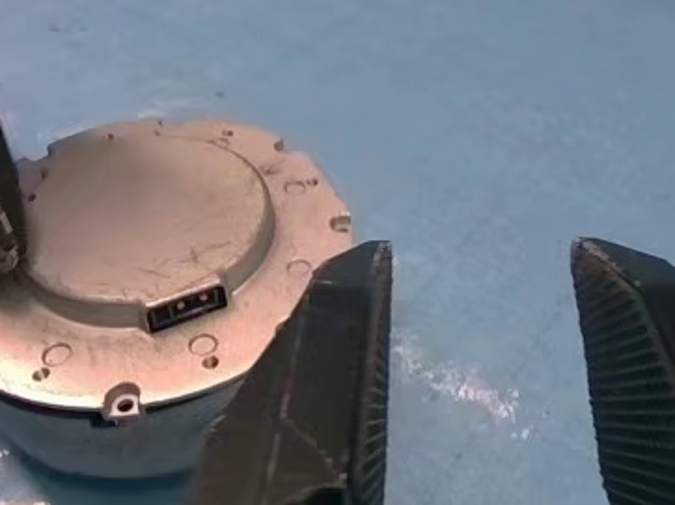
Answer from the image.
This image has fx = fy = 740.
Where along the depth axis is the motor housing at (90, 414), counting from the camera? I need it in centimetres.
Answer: It's about 15.2 centimetres away.
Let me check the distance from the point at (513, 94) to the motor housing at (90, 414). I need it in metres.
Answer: It's about 0.201 metres.
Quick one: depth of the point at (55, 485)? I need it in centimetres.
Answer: Maybe 18.3 centimetres.
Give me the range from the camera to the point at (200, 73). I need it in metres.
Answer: It's 0.309 metres away.
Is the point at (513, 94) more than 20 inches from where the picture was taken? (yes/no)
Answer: no
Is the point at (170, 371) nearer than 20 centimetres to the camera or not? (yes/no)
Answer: yes
